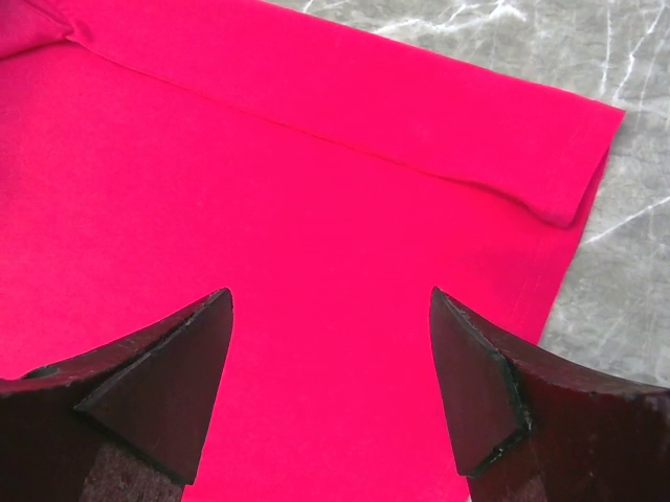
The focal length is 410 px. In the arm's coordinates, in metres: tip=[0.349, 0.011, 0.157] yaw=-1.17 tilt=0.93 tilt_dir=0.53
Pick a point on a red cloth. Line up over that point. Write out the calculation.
Red cloth: at (319, 167)
Spot straight below the gripper: (371, 284)
Gap right in the picture: about -0.037 m
Gap up in the picture: about 0.083 m
Picture right, in the arm's axes = (cos(yaw), sin(yaw)) = (cos(-1.17), sin(-1.17)) = (0.390, -0.921)
Picture up, in the arm's axes = (-sin(yaw), cos(yaw)) = (0.921, 0.390)
Move = gap right * picture right + gap up * picture up = -0.037 * (0.390, -0.921) + 0.083 * (0.921, 0.390) = (0.062, 0.066) m
Target = tip + move = (0.349, 0.011) + (0.062, 0.066) = (0.411, 0.077) m
Distance to move = sqrt(0.062^2 + 0.066^2) = 0.091 m
Lined up already (within 0.02 m)? 0.091 >= 0.02, so no
